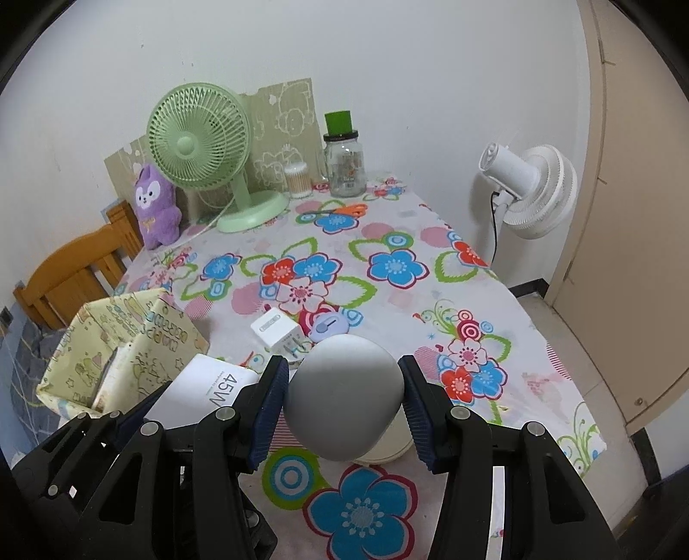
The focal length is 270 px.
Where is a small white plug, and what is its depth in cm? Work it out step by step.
Position in the image: (280, 329)
Edge pixels: (267, 349), (299, 324)
Size in the image = sqrt((299 - 267)^2 + (349 - 324)^2) = 41 px
Real size ≈ 4.1 cm
Depth = focal length * real size / size in the image = 270 * 4.1 / 41 = 27.0 cm
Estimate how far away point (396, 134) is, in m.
0.586
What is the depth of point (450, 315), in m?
0.275
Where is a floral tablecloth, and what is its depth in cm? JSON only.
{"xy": [388, 267], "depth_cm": 34.9}
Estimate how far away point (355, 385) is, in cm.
9.7
